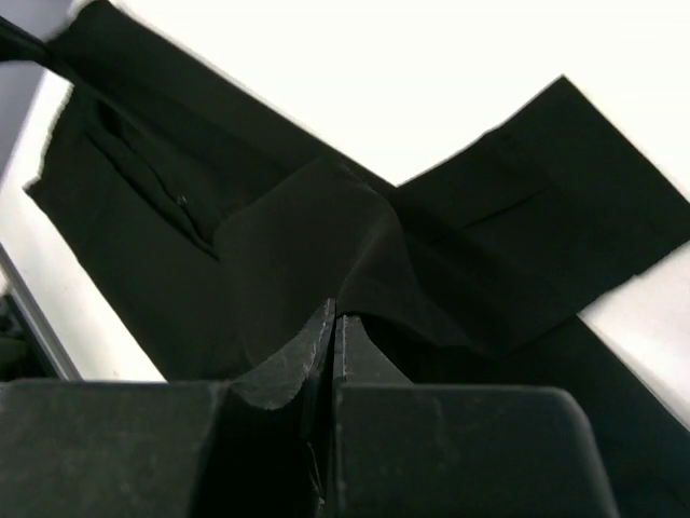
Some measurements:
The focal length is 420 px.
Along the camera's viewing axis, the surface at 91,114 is 507mm out.
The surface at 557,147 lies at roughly 253mm from the camera.
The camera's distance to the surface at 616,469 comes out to 220mm.
